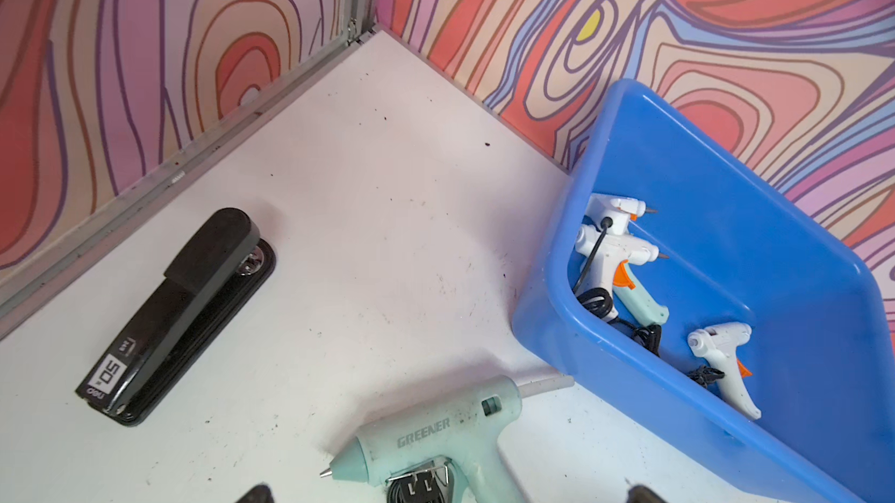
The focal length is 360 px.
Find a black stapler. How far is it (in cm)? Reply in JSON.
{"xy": [224, 262], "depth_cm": 25.0}
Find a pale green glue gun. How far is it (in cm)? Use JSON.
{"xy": [446, 432], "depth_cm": 28.3}
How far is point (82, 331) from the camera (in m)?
0.25
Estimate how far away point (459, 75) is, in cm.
50.3
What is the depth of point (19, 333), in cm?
24.2
